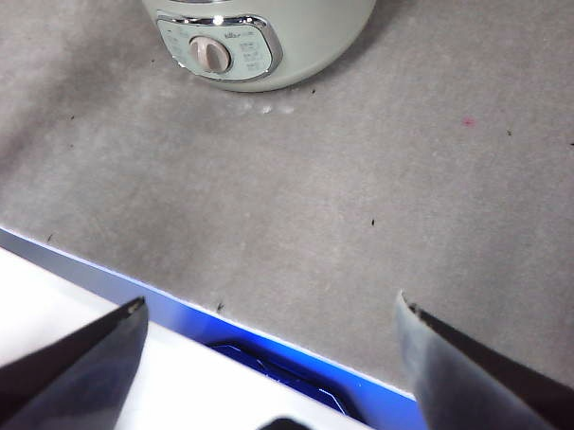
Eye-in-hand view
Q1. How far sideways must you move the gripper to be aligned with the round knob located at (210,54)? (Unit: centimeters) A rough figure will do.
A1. left 6

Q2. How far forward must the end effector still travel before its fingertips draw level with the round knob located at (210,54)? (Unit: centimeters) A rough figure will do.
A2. 31

